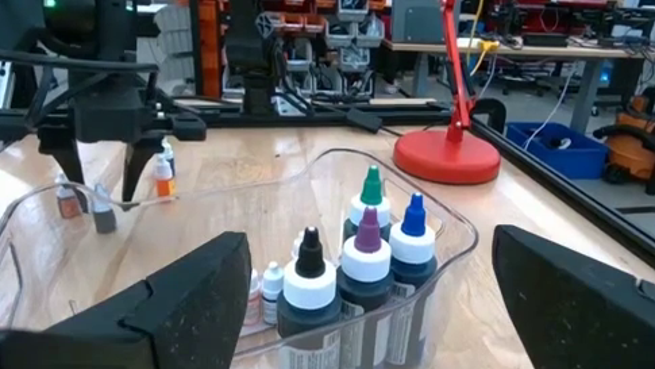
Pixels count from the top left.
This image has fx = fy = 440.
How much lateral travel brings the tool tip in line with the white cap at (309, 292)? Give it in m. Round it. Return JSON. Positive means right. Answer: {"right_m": -0.02}
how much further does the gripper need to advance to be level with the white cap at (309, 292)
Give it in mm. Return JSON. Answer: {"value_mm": 89}
